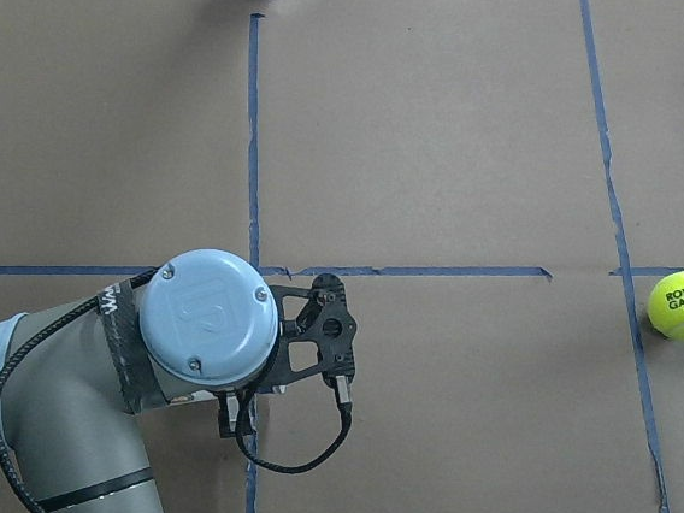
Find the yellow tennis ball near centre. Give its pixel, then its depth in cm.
(682, 305), 82.2 cm
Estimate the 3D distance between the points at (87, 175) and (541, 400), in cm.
54.5
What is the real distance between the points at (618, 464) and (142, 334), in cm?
55.3
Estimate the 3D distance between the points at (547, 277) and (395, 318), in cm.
17.1
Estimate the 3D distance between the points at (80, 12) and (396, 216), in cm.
46.4
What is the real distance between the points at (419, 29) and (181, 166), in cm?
34.1
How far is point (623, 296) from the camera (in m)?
0.892
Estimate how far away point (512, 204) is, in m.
0.929
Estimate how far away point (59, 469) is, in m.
0.481
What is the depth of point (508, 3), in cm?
102.7
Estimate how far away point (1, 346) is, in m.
0.486
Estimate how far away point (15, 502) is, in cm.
80.9
